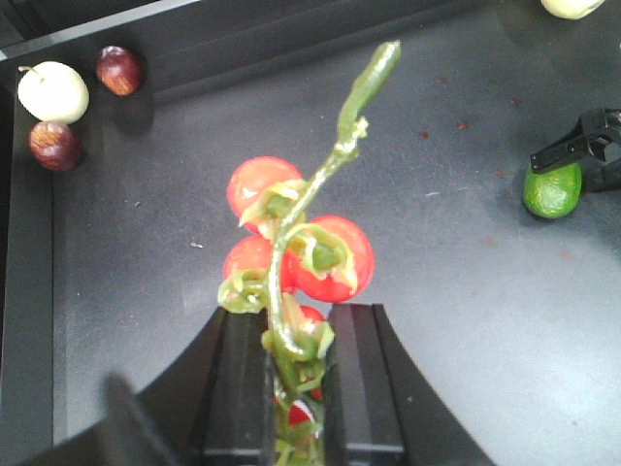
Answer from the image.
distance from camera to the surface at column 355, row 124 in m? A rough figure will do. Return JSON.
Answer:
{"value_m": 0.11}
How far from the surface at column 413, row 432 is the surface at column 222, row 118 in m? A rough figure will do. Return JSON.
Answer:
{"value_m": 0.60}
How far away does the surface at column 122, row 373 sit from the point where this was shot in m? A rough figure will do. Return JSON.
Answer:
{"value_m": 0.50}
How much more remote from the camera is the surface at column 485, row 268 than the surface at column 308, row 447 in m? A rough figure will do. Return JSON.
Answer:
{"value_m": 0.38}
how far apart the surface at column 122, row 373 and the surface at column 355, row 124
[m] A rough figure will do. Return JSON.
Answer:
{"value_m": 0.47}
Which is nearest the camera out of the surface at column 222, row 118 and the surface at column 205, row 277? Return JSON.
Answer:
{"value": "surface at column 205, row 277"}
